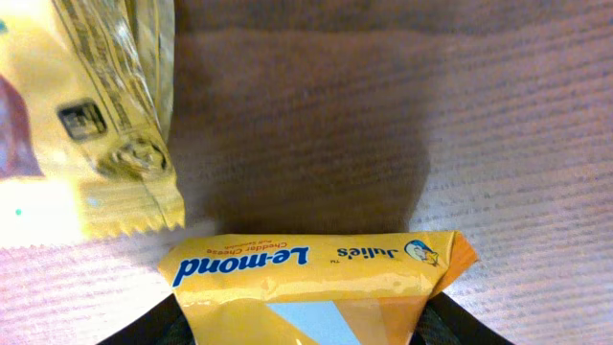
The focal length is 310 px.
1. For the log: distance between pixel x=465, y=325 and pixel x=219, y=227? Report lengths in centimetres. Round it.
Close to 6 cm.
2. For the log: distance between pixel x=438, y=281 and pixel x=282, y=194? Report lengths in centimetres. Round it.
Close to 4 cm.
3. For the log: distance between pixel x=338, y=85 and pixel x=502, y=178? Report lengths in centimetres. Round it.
Close to 5 cm.
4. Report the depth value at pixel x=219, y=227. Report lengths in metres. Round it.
Close to 0.09 m.
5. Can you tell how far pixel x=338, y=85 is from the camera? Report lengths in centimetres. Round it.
That's 7 cm.
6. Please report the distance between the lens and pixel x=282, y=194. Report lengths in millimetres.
84 mm.
